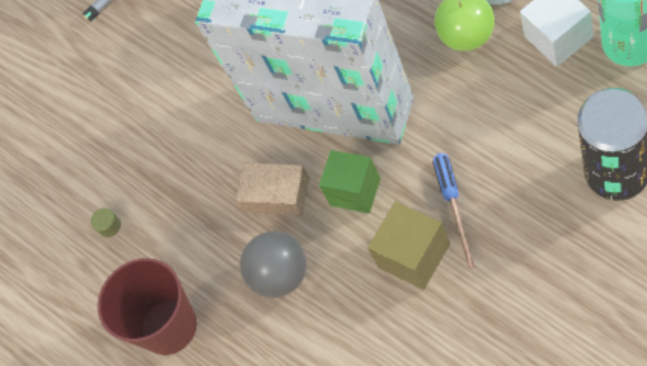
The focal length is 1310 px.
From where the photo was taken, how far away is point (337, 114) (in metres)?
1.35

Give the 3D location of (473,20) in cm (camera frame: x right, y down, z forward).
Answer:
(15.6, -16.9, 135.6)

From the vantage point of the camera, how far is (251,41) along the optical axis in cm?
125.1

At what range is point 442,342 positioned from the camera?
127.6 centimetres

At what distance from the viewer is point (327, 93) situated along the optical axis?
130.8 cm

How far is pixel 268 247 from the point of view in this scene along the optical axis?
1.29 meters

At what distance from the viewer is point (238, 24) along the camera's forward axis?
4.045 feet

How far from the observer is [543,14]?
134.2 centimetres

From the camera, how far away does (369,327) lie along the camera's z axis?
130.0 centimetres
